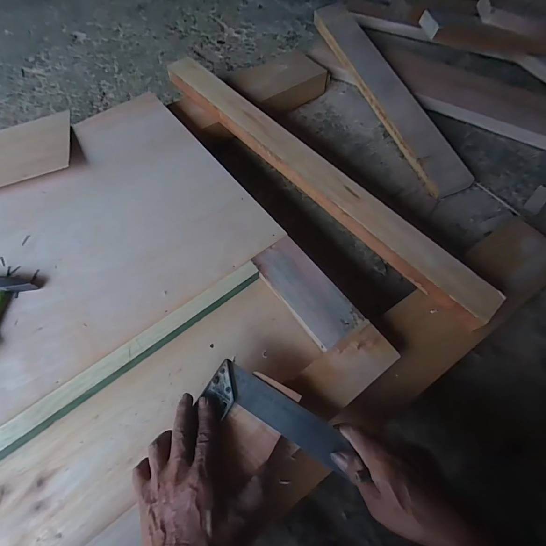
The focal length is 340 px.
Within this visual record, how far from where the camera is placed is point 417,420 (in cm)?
51.9

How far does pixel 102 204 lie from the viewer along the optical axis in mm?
582

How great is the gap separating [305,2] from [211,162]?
85.5 cm

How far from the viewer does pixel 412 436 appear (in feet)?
1.66

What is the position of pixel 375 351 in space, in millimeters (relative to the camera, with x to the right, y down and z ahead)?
(144, 111, 472)

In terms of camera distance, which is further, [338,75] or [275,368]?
[338,75]

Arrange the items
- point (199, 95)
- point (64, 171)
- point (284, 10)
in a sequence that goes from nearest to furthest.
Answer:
point (64, 171) → point (199, 95) → point (284, 10)

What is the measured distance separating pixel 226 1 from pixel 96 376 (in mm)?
1182

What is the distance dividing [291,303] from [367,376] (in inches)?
5.72

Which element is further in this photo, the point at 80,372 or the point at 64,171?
the point at 64,171

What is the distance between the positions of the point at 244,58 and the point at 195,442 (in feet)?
3.19

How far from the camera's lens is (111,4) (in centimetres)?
107.4

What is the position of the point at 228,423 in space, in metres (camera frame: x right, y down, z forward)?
(-0.054, 0.184, 0.410)

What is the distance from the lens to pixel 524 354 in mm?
557

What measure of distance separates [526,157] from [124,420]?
0.94 m

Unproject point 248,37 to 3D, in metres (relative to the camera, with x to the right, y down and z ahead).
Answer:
(-0.072, -0.692, 0.988)

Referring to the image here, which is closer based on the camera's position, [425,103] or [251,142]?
[251,142]

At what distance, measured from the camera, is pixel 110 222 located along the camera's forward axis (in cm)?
56.7

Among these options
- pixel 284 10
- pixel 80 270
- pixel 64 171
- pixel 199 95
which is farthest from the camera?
pixel 284 10

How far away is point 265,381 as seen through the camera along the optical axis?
0.43m

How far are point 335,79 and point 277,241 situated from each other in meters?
0.59

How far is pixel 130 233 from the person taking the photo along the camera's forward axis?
0.56m

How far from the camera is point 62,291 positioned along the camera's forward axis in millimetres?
517
